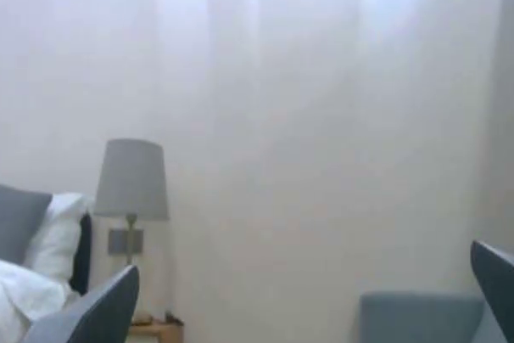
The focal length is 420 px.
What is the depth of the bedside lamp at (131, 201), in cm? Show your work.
True size ≈ 29.2 cm
Opposite edges: (95, 201), (166, 201)
Size in the image = 166 - 95 = 71 px
Distance = focal length × true size / size in the image = 420 × 29.2 / 71 = 172.7 cm
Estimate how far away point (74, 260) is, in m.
1.960
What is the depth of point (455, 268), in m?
1.932
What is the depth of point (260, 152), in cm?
203.7
